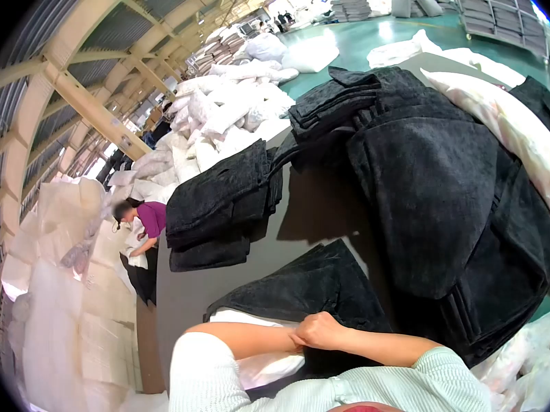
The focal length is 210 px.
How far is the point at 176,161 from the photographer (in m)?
3.24

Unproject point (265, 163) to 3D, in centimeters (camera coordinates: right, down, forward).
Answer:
(-4.2, -18.4, 90.3)

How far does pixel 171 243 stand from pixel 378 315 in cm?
102.9

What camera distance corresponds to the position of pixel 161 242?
4.274 ft

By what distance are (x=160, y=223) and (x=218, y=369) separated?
2.02 metres

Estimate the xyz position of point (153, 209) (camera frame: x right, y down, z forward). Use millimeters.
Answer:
(-1220, 22, 1879)

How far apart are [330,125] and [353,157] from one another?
3.84 inches

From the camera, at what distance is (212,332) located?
0.997 feet

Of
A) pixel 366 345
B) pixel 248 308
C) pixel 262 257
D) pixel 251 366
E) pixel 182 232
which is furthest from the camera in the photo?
pixel 182 232

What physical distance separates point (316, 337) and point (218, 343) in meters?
0.18

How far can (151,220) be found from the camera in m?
1.80

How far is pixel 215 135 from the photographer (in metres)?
2.57

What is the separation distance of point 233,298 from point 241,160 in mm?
630

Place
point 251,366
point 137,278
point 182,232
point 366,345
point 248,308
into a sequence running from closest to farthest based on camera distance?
1. point 366,345
2. point 251,366
3. point 248,308
4. point 182,232
5. point 137,278

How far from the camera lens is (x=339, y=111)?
46.4cm

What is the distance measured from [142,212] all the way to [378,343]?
2.09 metres

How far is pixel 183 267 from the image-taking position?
0.99 metres

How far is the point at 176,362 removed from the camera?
20.9cm

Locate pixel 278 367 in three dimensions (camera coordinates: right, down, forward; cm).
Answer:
(0.2, 35.6, 36.7)

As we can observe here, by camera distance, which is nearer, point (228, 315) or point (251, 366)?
point (251, 366)

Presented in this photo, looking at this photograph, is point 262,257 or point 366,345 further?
point 262,257

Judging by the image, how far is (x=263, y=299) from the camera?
0.49 m

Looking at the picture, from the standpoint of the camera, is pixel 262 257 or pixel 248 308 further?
pixel 262 257
